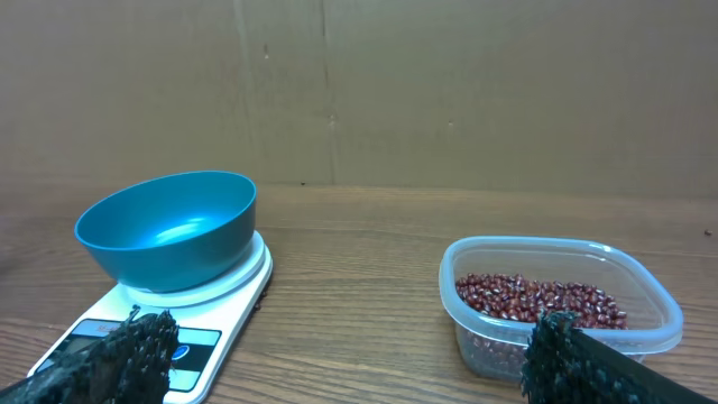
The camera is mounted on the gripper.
Pixel (472, 320) vs pixel (284, 382): is the first one farther from the camera?
(A) No
(B) Yes
Answer:
A
How far is pixel (683, 375) from where the picture was taken?
(A) 15.0 cm
(B) 28.4 cm
Answer:
B
Guess how far pixel (119, 357) is from the lens.
(A) 3.5 cm
(B) 7.2 cm
Answer:
B
Is the gap between the camera and pixel (186, 245) smaller than 63 cm?
(A) Yes
(B) No
Answer:
A
Which lies at a shorter distance from the camera: pixel (199, 228) or pixel (608, 91)?
(A) pixel (608, 91)
(B) pixel (199, 228)
Answer:
B
dist pixel (608, 91) to pixel (683, 375)?
(A) 38.2 cm
(B) 18.3 cm
(C) 79.7 cm
(D) 8.8 cm
Answer:
A
